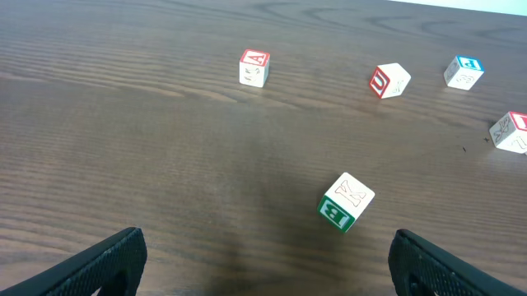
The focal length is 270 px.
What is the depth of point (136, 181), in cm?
23.4
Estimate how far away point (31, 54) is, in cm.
33.4
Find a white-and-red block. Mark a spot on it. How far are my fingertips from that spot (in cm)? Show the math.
Where the fingertips would meet: pixel (262, 242), depth ≈ 9.5 cm
White-and-red block: pixel (390, 78), depth ≈ 31.0 cm
Forward = object depth - fingertip depth = 31.0 - 9.5 = 21.5 cm
Right of the fingertips ≈ 14.7 cm
Down from the fingertips ≈ -11.5 cm
Straight-line distance = √(forward² + right² + down²) = √(21.5² + 14.7² + (-11.5)²) = 28.5 cm
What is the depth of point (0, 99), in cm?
28.3
